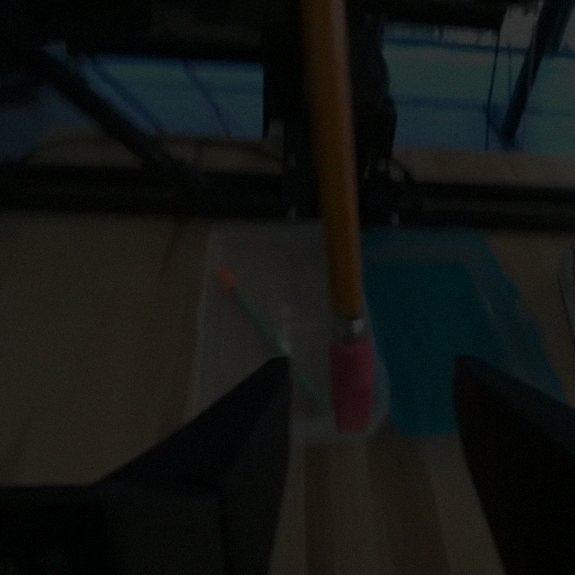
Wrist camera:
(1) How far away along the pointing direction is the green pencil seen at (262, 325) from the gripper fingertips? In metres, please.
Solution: 0.314 m
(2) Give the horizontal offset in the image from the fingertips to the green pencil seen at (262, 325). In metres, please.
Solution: 0.067 m to the left
